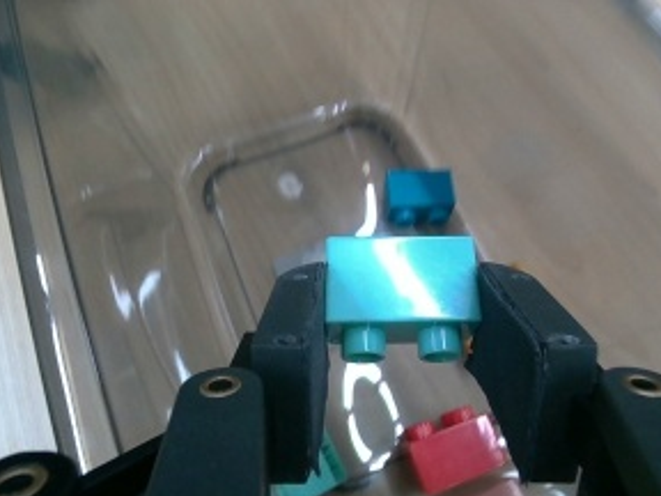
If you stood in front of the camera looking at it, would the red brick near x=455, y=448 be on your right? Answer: No
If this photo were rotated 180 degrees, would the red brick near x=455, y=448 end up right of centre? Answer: No
